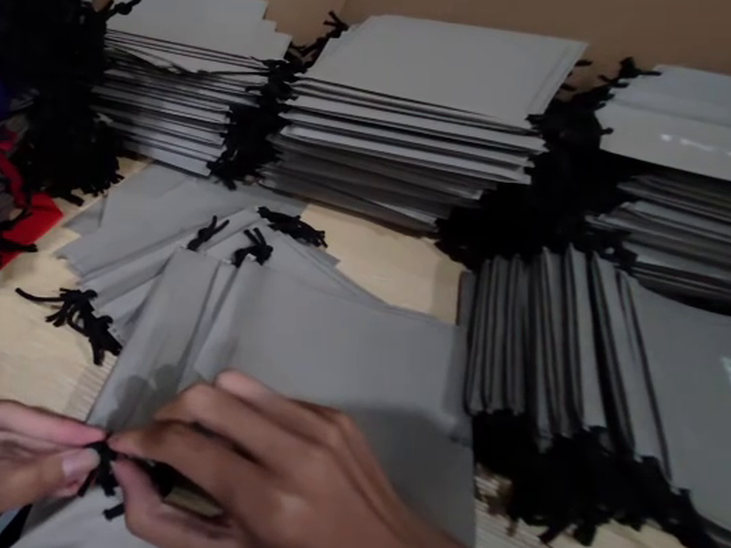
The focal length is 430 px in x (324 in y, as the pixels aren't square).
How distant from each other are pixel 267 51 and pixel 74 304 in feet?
1.409

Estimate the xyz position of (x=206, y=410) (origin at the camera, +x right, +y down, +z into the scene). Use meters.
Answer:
(-0.065, 0.079, 0.185)

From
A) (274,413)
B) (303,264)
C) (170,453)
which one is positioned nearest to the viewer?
(170,453)

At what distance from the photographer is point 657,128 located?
1.379 feet

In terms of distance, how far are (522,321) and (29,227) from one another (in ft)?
1.206

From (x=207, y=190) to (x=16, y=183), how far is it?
17.9cm

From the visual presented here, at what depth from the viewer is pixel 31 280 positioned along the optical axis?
260mm

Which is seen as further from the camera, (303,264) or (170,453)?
(303,264)

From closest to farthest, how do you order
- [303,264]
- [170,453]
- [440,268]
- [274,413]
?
[170,453] → [274,413] → [303,264] → [440,268]

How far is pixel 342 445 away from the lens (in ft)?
0.696

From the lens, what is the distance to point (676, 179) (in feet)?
1.221

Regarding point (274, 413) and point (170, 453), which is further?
point (274, 413)

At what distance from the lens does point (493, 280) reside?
405mm

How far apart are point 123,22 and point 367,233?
38.9cm

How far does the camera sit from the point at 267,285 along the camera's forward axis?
316mm

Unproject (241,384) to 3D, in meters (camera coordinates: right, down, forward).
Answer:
(-0.056, 0.071, 0.211)

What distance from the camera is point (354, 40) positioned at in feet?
1.350

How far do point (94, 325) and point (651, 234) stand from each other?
0.393 m

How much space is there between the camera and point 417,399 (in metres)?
0.319

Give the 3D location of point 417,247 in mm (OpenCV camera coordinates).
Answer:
(43, -34, 448)

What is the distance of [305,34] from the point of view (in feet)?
1.617

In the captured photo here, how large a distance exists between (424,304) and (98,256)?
0.263 m
